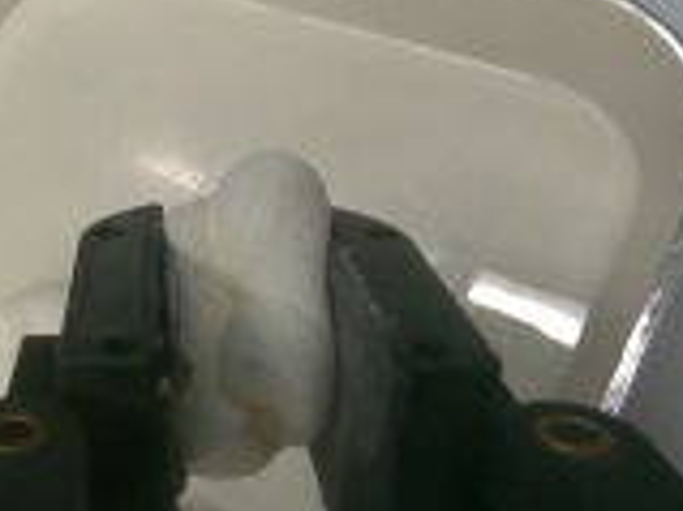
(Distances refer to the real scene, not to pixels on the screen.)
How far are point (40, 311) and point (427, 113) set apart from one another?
76mm

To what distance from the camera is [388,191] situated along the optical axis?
0.17 meters

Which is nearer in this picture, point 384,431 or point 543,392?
point 384,431

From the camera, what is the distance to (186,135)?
0.18 metres

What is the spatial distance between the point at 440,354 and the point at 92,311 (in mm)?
30

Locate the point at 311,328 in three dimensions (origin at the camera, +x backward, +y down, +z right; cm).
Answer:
(-9.2, 0.7, -0.3)

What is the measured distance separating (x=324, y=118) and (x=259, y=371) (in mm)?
92

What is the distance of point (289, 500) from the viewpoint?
0.479ft

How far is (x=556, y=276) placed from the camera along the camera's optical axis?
155mm

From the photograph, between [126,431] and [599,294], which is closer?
[126,431]

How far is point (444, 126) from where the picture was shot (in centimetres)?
17.0

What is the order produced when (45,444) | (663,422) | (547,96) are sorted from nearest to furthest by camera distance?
1. (45,444)
2. (663,422)
3. (547,96)

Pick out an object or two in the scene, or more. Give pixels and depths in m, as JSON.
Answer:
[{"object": "white marshmallow", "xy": [264, 307], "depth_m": 0.092}]

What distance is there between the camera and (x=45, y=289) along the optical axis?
15.9cm

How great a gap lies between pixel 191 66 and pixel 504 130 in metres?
0.06

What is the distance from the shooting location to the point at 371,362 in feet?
0.27

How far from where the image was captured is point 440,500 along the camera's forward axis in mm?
78

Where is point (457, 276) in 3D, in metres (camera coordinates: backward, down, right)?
(-0.158, 0.003, 0.018)
